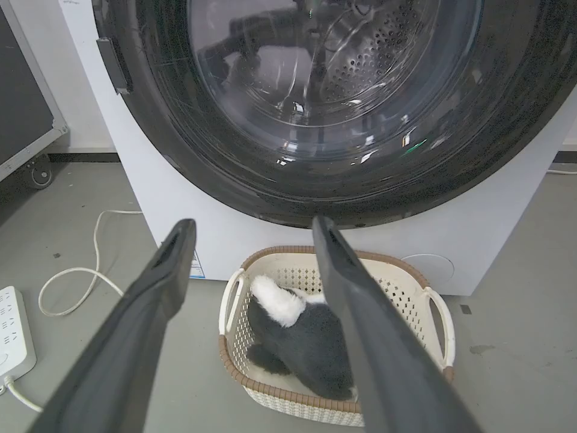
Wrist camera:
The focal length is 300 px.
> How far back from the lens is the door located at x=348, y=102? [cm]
Approximately 39 cm
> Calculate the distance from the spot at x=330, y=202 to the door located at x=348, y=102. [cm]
Approximately 13 cm
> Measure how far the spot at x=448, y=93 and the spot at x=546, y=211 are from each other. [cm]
Approximately 68 cm
